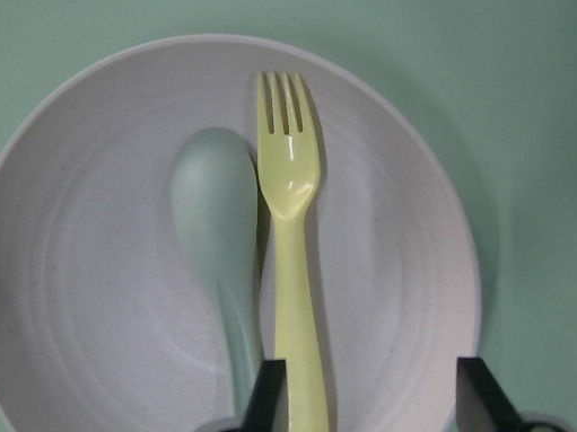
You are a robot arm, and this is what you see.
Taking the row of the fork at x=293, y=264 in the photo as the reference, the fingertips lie below it.
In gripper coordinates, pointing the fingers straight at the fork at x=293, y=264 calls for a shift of 28mm left and 25mm up.
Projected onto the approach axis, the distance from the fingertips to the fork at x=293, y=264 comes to 56mm.
